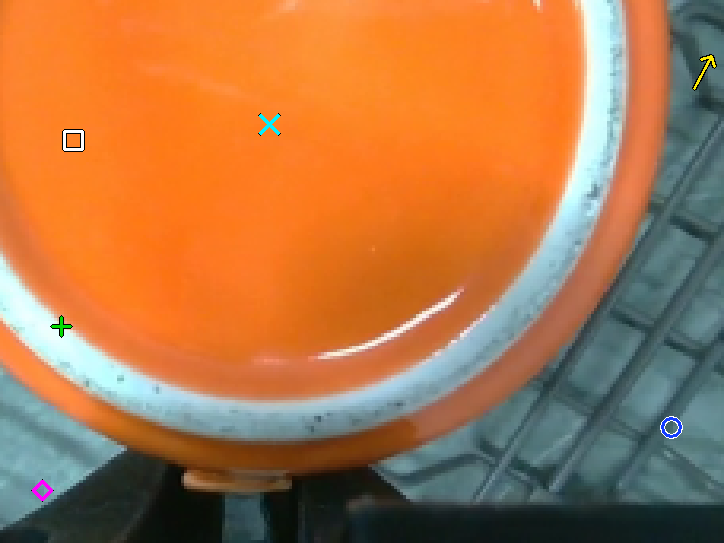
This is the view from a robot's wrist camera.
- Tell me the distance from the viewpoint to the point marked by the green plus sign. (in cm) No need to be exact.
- 8 centimeters.
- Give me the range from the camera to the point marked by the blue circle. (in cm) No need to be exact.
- 22 centimeters.
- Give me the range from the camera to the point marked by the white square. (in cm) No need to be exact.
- 9 centimeters.
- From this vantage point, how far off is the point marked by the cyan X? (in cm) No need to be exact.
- 9 centimeters.
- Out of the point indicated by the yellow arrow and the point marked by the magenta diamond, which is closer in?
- The point indicated by the yellow arrow.
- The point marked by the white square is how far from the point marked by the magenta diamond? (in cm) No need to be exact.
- 19 centimeters.
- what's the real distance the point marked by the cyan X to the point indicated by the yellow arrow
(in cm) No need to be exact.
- 15 centimeters.
